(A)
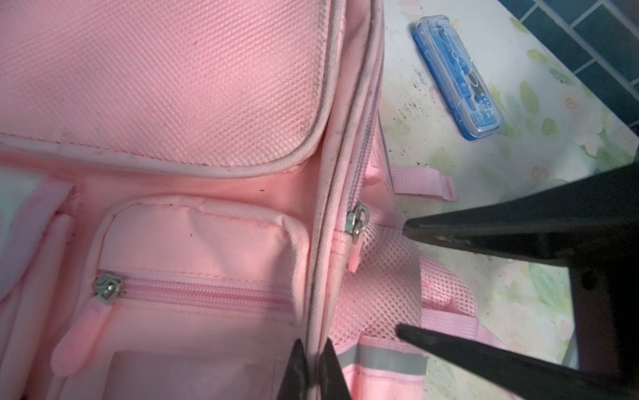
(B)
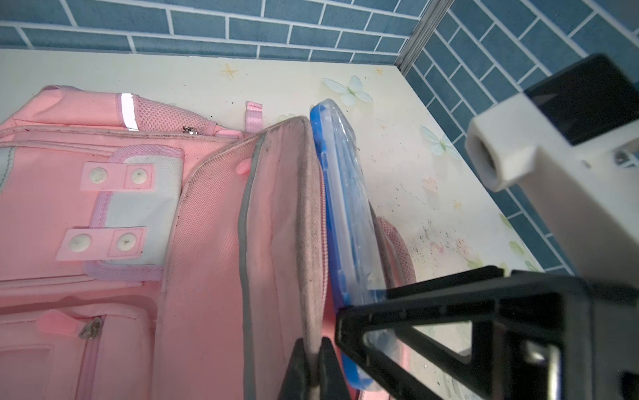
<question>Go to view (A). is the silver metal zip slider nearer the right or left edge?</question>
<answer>left</answer>
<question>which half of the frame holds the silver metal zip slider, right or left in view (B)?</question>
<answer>left</answer>
